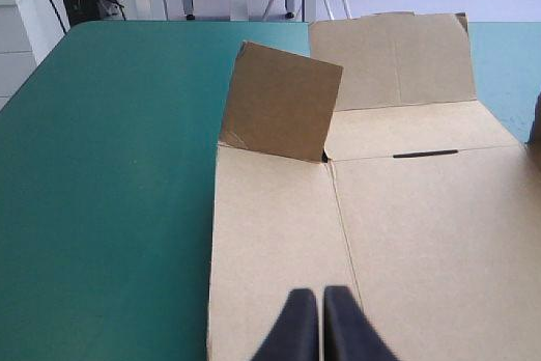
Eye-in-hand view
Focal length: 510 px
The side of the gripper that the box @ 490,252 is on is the right.
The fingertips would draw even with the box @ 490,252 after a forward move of 21 centimetres.
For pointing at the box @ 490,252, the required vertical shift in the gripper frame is down.
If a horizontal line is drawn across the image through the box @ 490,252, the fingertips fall below it.
